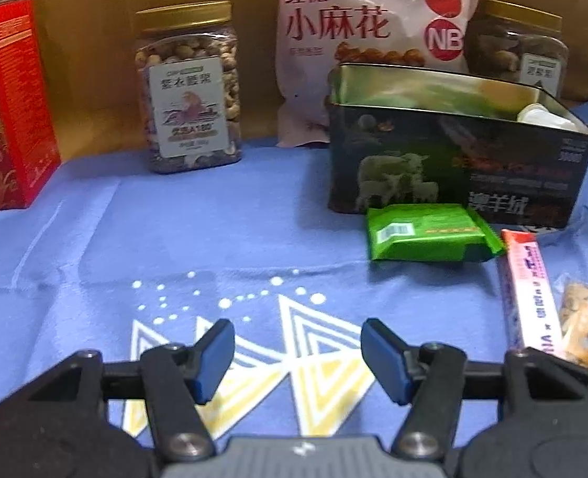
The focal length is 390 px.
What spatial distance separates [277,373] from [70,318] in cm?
12.2

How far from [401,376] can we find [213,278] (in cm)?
14.6

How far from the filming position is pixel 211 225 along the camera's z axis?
0.27 m

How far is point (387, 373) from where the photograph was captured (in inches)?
4.37

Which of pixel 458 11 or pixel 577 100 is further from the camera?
pixel 577 100

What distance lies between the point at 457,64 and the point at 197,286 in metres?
0.32

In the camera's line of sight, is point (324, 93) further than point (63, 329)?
Yes

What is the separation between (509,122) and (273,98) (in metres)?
0.27

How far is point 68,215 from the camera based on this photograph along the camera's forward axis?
0.28 metres

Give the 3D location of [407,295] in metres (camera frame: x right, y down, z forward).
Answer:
(0.063, 0.031, 0.211)

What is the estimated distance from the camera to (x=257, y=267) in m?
0.23

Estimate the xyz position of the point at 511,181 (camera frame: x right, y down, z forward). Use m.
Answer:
(0.157, -0.041, 0.249)

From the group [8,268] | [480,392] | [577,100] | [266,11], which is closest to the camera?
[480,392]

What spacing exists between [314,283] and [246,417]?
0.09m

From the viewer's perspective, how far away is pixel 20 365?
0.17m

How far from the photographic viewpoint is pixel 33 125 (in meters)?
0.32

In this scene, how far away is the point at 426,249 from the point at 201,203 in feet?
0.57

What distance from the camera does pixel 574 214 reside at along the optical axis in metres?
0.27

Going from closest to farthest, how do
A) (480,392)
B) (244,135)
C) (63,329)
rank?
(480,392), (63,329), (244,135)

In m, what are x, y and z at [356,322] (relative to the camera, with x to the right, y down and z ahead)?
(0.032, 0.043, 0.198)

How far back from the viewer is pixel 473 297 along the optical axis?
0.21m

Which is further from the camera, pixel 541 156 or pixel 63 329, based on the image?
pixel 541 156

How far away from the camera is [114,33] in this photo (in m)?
0.35
